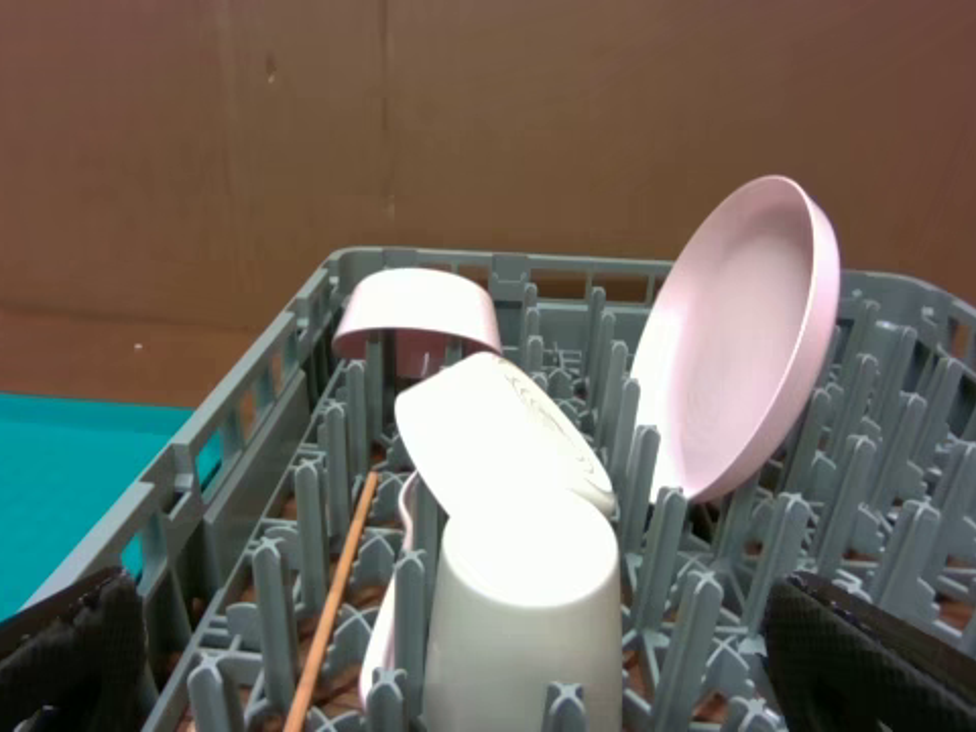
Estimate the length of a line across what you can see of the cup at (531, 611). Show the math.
Physical size: about 6.0 cm
Edge pixels: (432, 611), (619, 611)
Size in the image = 619 - 432 = 187 px
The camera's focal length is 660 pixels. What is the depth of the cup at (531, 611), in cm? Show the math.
Distance from the camera = focal length * physical size / size in the image = 660 * 6.0 / 187 = 21.2 cm
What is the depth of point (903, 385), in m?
0.520
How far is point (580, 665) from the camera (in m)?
0.199
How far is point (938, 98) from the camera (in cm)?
50.3
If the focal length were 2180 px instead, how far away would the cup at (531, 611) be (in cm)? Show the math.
Distance from the camera = focal length * physical size / size in the image = 2180 * 6.0 / 187 = 69.9 cm
